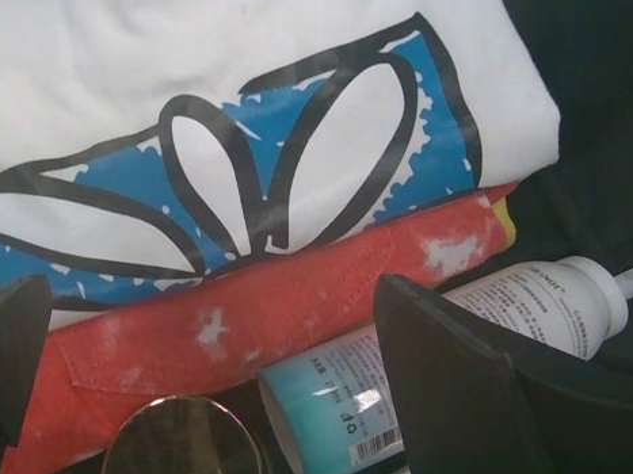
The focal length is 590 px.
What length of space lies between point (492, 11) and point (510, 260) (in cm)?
10.0

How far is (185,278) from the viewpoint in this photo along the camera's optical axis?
194mm

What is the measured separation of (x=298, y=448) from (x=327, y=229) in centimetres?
7.3

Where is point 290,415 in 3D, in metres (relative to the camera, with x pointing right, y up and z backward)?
(-0.009, -0.058, -0.196)

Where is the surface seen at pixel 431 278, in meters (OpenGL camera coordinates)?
(0.042, -0.015, -0.233)

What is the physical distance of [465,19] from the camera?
0.751 ft

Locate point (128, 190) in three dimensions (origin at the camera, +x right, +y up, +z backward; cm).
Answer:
(-6.8, 1.7, -20.5)

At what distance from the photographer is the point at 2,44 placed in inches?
8.39

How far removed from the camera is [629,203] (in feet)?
0.784

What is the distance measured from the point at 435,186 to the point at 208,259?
8.3cm

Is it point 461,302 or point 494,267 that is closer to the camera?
point 461,302

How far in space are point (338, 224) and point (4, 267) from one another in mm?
117

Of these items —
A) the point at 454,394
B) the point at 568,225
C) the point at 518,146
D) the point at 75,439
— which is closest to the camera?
the point at 454,394

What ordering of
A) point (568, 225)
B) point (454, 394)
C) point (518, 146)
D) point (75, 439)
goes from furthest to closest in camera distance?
point (568, 225) > point (518, 146) > point (75, 439) > point (454, 394)

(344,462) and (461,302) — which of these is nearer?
(344,462)

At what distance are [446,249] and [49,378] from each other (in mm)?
152

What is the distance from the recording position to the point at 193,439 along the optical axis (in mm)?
198

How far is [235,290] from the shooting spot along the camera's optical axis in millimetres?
218

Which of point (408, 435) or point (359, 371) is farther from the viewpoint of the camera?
point (359, 371)

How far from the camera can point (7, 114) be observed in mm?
209

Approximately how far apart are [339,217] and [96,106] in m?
0.101

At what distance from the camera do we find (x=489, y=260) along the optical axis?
0.843ft

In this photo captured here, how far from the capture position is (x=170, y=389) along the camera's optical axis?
0.674 feet
